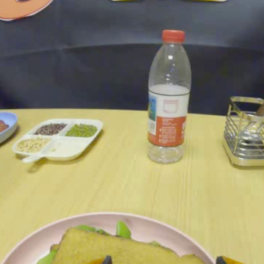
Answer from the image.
In this photo, of point x=151, y=141 and point x=207, y=98, the more distant one is point x=207, y=98.
The vector from point x=156, y=108 to point x=151, y=141 has a length of 6.7cm.
Relative to the camera, point x=11, y=255 sits at a depth of 17.8cm.
The vector from point x=177, y=27 to point x=166, y=59 has a length of 40.4cm.
Along the camera's viewing axis, point x=156, y=108 is 34.5cm out.
Point x=166, y=59 lies at roughly 31.4cm from the camera.
The z-distance from the camera to point x=121, y=143 is 46.1cm.
The distance from the camera to point x=177, y=27 is 62.8cm.
